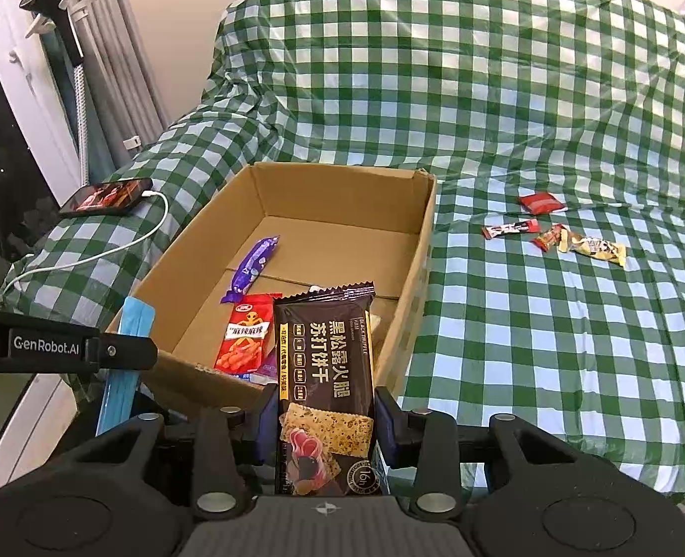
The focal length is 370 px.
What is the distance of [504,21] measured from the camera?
54.7 centimetres

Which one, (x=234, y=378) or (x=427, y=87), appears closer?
(x=234, y=378)

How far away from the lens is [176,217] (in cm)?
51.1

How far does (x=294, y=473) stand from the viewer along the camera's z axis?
11.3 centimetres

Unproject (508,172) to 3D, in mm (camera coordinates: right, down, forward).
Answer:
(320, -208, 653)

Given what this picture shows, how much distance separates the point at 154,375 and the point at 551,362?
44.3 centimetres

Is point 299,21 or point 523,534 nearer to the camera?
point 523,534

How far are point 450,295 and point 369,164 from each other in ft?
1.225

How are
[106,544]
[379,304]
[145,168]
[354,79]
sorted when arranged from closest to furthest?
[106,544] → [379,304] → [145,168] → [354,79]

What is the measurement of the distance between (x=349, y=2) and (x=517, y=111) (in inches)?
15.69

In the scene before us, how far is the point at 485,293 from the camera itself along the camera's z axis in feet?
1.562

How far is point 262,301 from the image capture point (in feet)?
1.508

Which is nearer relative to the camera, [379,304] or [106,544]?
[106,544]

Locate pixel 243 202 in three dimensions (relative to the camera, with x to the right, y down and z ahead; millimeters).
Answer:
(-148, -115, 540)

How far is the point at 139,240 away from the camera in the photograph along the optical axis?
1.405 ft

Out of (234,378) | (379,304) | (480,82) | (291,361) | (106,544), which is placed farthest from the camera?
(480,82)

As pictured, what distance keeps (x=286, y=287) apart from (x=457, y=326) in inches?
8.86

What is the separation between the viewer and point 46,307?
334 millimetres

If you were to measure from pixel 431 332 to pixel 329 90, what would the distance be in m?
0.553

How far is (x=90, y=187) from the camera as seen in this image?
1.611 ft

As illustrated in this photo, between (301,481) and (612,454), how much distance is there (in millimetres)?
361

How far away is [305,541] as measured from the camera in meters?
0.045

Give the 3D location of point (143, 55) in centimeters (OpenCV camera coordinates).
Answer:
(-60.7, -71.3, 89.2)
